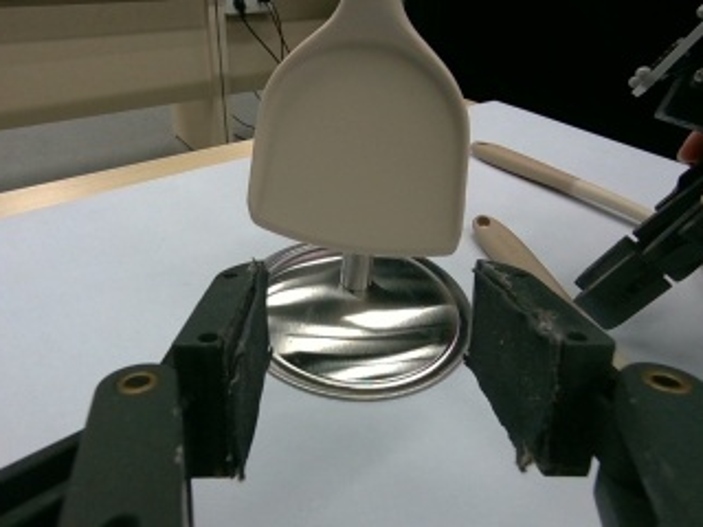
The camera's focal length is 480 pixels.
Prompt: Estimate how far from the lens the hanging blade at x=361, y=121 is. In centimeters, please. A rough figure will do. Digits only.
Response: 19

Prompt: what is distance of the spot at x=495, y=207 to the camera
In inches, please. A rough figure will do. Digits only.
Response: 17

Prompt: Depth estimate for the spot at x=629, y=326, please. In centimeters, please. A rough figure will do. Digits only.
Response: 31

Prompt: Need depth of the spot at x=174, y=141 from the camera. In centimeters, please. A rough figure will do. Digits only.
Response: 183

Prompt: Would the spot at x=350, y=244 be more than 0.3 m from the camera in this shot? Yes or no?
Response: No.

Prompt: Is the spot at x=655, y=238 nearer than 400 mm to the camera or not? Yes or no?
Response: Yes.

